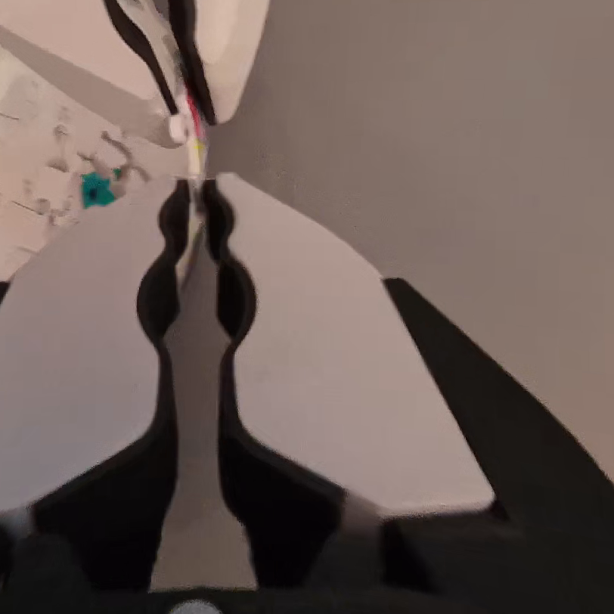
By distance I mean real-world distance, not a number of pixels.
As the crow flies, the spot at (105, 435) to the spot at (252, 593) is 1.0 inches.
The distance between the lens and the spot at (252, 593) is 2.3 inches.
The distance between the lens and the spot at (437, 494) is 2.9 inches.
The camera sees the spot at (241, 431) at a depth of 2.9 inches.
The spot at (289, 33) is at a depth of 7.4 inches.
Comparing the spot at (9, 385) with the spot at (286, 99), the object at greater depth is the spot at (286, 99).
